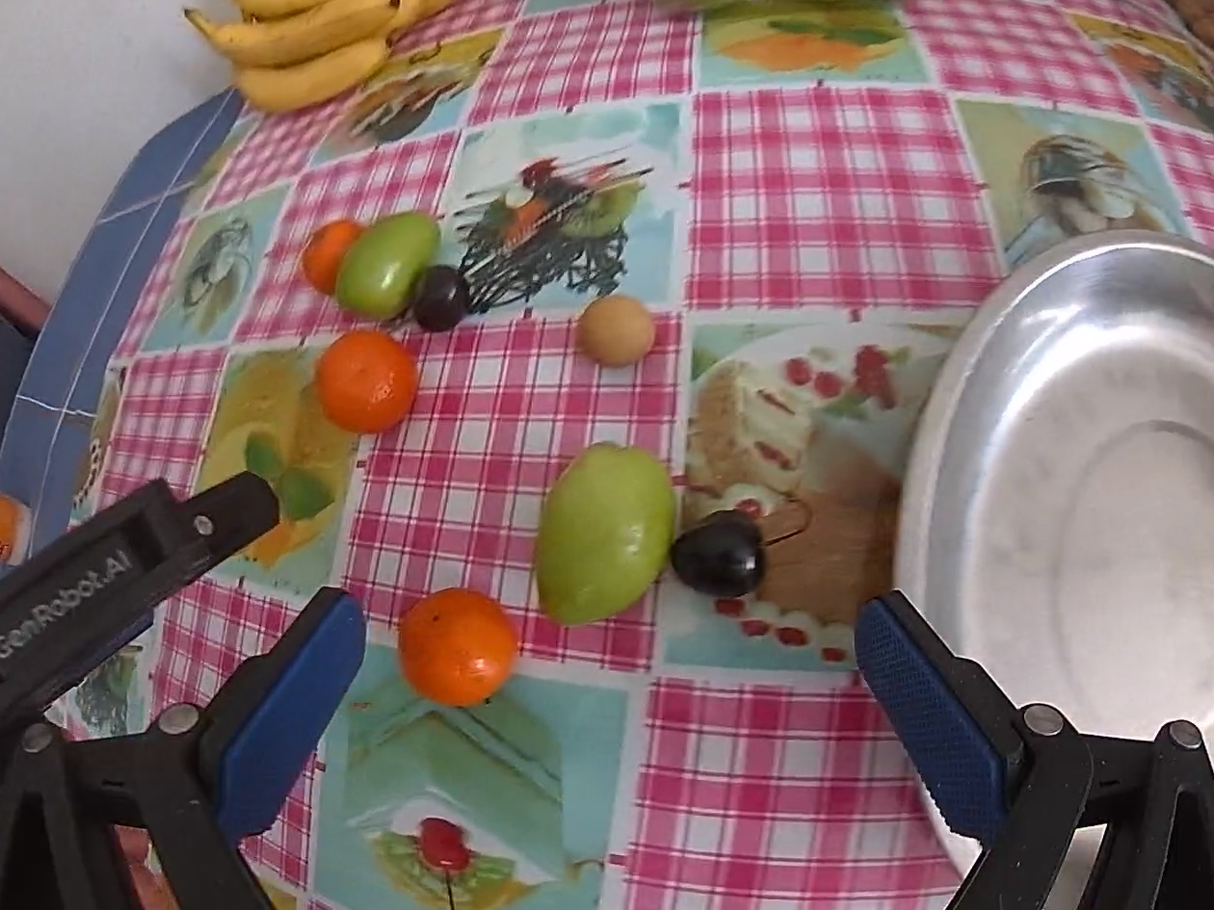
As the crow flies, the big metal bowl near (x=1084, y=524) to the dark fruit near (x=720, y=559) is 12.5 cm.
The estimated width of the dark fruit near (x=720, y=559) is 2.6 cm.
